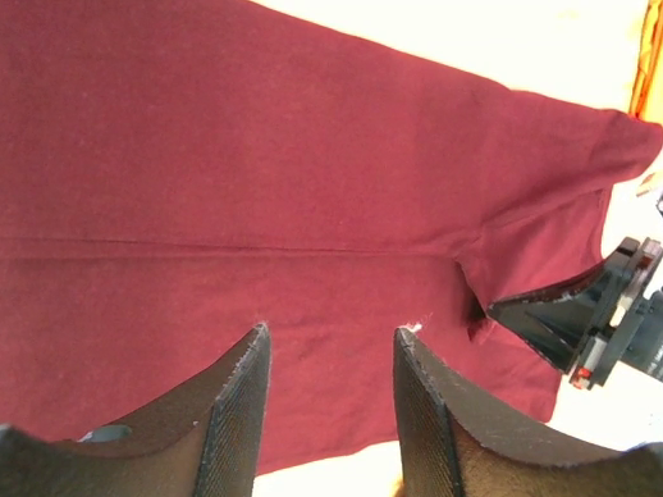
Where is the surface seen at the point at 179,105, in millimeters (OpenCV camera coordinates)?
(-87, -82, 290)

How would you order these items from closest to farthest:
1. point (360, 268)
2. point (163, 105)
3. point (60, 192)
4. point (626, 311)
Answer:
point (60, 192)
point (163, 105)
point (626, 311)
point (360, 268)

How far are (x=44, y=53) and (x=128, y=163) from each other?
65mm

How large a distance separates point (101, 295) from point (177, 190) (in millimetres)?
75

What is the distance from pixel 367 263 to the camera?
0.39 m

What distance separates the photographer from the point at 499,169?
1.492 feet

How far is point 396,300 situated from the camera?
16.36 inches

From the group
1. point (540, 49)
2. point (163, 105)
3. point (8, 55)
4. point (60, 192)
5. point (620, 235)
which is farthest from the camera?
point (620, 235)

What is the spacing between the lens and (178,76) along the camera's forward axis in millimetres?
286

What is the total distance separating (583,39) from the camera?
19.05 inches

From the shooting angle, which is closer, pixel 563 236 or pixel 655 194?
pixel 655 194

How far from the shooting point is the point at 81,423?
0.29 metres

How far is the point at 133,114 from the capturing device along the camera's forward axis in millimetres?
277

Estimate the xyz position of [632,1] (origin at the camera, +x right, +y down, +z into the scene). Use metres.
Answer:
(0.309, -0.253, 0.517)

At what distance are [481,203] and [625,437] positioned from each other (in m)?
0.54

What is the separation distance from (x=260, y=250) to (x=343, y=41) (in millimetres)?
151

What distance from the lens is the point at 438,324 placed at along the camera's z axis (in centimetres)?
45.1

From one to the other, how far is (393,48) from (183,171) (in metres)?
0.18

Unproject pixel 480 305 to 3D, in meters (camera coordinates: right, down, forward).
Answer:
(0.143, 0.055, 0.478)

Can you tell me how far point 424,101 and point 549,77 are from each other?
160 millimetres

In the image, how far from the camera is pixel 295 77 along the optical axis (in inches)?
12.86

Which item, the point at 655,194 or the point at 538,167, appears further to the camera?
the point at 538,167

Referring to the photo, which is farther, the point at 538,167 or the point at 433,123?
the point at 538,167
